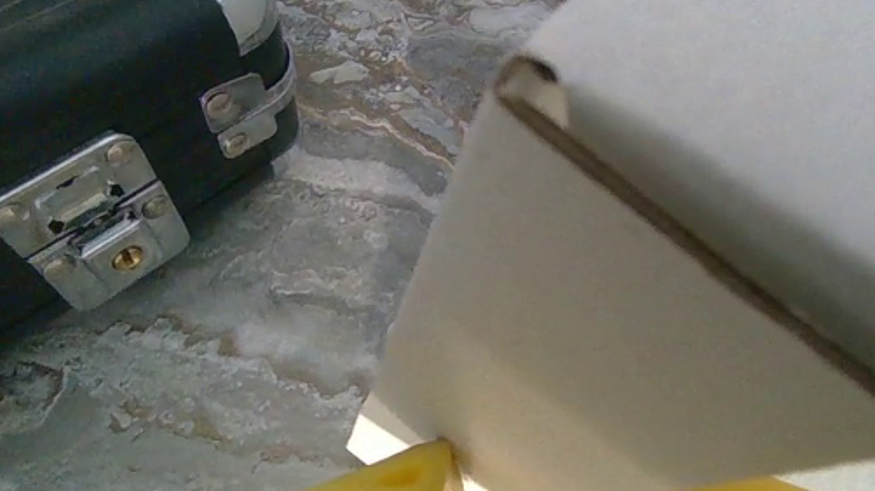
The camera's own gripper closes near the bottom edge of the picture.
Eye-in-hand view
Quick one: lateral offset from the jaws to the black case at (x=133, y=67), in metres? 0.07 m to the left.
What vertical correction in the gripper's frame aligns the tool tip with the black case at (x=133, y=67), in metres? 0.04 m up.
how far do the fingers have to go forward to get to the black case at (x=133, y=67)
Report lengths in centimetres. 5 cm.
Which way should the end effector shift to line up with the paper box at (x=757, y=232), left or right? Right.
